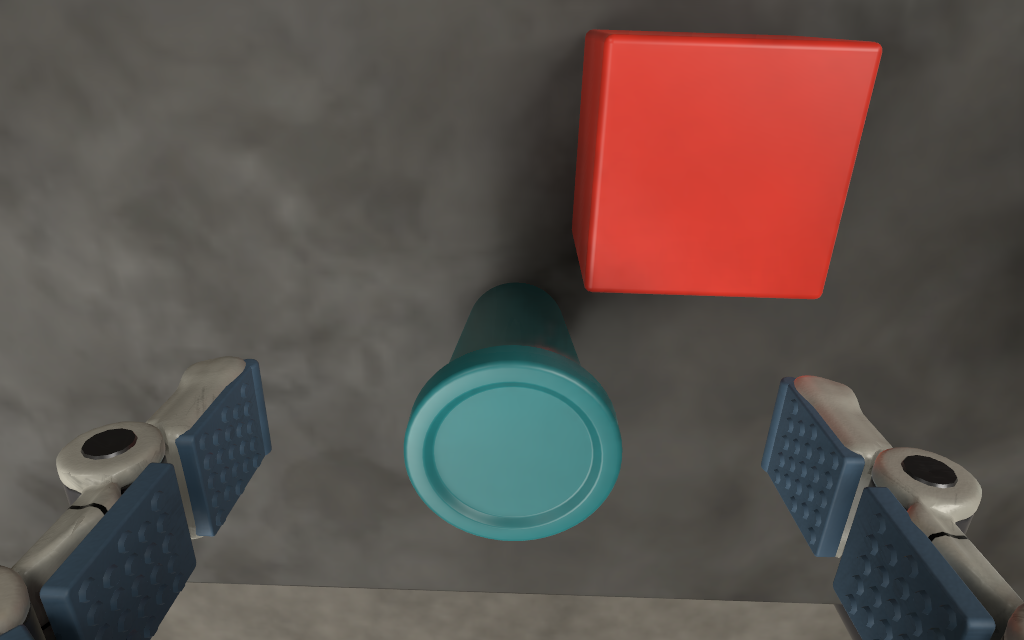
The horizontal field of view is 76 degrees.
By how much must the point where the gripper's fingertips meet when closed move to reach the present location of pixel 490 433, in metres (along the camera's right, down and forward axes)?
(-0.006, 0.008, 0.016)

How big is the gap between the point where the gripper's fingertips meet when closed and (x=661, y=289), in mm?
51

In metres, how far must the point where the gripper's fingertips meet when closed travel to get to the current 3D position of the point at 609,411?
0.024

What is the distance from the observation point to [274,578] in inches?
10.83

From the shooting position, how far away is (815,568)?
26.8 cm

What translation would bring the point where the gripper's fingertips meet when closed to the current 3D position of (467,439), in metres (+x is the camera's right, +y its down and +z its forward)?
(-0.012, 0.009, 0.017)

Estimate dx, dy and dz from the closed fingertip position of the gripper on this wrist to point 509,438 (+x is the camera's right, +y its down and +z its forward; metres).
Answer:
(-0.002, 0.009, 0.016)

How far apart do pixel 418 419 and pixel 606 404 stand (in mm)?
43

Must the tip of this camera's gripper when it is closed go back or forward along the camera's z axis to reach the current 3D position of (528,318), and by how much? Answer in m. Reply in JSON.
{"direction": "forward", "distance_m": 0.044}

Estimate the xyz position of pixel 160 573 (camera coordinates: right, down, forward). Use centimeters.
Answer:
(-5.3, 3.8, 9.9)

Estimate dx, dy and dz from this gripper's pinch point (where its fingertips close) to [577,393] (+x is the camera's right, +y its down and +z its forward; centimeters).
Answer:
(1.4, -0.3, 0.9)

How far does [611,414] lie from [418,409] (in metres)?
0.044

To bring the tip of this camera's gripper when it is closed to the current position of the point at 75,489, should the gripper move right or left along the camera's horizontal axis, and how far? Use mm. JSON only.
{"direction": "left", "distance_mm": 68}

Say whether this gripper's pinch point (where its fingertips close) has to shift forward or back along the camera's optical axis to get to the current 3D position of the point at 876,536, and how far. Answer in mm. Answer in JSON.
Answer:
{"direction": "back", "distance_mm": 40}

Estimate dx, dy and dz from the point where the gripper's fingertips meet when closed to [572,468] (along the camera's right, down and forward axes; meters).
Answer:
(0.013, 0.017, 0.020)

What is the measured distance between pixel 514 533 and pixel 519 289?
77mm

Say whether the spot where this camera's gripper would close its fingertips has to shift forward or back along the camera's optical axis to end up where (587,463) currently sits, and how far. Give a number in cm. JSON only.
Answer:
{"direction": "forward", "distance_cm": 1.9}

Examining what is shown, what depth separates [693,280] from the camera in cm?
16.2

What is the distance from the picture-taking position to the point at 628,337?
225mm

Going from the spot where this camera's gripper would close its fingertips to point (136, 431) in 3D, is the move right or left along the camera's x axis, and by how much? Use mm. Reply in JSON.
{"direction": "left", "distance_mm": 63}
